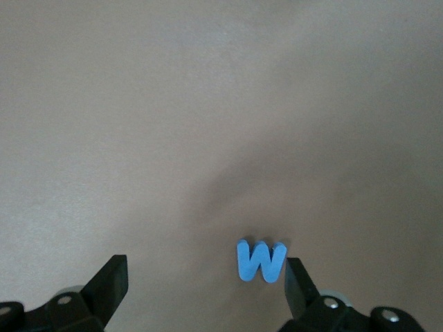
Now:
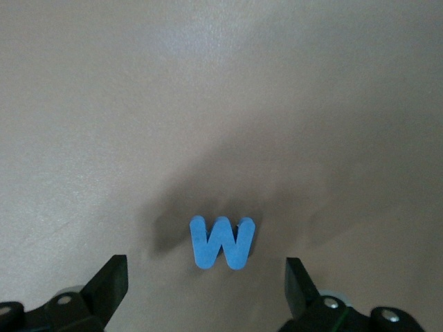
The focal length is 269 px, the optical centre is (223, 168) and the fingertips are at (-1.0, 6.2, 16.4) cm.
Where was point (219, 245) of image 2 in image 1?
[258, 263]
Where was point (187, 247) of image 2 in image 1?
[234, 264]
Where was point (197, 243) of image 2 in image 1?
[242, 261]
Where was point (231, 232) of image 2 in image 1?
[268, 253]
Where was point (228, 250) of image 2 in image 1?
[265, 267]
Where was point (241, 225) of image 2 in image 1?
[275, 248]
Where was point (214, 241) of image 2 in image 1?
[255, 259]
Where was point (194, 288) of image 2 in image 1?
[236, 297]
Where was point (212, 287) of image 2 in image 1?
[250, 296]
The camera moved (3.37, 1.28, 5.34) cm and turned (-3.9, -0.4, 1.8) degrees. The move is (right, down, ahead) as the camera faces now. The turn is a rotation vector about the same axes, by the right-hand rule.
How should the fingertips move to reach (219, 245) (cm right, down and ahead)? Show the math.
In image 1: (258, 263)
Lens distortion: small
Without the rotation = (258, 263) rotated by (3.9, 0.4, -1.8) degrees = (262, 242)
Shift in x = 262 - 219 = 43 px
Pixels from centre = 262 - 223 = 39 px
Depth = (focal length * move right - pixels from centre * move ahead) / shift = (269 * 3.37 - 39 * 5.34) / 43 = (906.53 - 208.26) / 43 = 698.27 / 43 = 16.2 cm
Right of the camera = (x - centre x) * depth / focal length = (219 - 223) * 16.2 / 269 = -0.2 cm
Down from the camera = (y - centre y) * depth / focal length = (245 - 168) * 16.2 / 269 = 4.6 cm
From the fingertips = (right, down, depth) - fingertips = (-0.2, 4.6, 16.2) - (-1.0, 6.2, 16.4) = (0.8, -1.6, -0.2) cm
Between the fingers? maybe
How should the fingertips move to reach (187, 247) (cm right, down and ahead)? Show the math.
In image 1: (234, 264)
Lens distortion: small
Without the rotation = (234, 264) rotated by (3.9, 0.4, -1.8) degrees = (238, 243)
Shift in x = 238 - 187 = 51 px
Pixels from centre = 238 - 223 = 15 px
Depth = (focal length * move right - pixels from centre * move ahead) / shift = (269 * 3.37 - 15 * 5.34) / 51 = (906.53 - 80.1) / 51 = 826.43 / 51 = 16.2 cm
Right of the camera = (x - centre x) * depth / focal length = (187 - 223) * 16.2 / 269 = -2.2 cm
Down from the camera = (y - centre y) * depth / focal length = (247 - 168) * 16.2 / 269 = 4.8 cm
From the fingertips = (right, down, depth) - fingertips = (-2.2, 4.8, 16.2) - (-1.0, 6.2, 16.4) = (-1.2, -1.4, -0.2) cm
Between the fingers? maybe
